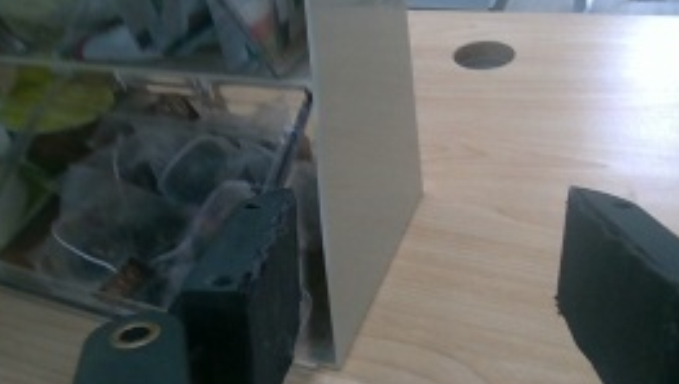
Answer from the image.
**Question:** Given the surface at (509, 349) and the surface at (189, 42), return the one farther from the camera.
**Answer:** the surface at (509, 349)

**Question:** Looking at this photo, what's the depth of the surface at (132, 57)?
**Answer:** 0.214 metres

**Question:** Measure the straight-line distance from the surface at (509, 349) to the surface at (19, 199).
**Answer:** 0.220 metres

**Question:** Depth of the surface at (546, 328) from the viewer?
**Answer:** 0.249 metres

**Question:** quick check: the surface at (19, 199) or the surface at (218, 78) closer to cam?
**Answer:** the surface at (218, 78)

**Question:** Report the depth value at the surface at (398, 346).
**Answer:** 0.257 metres

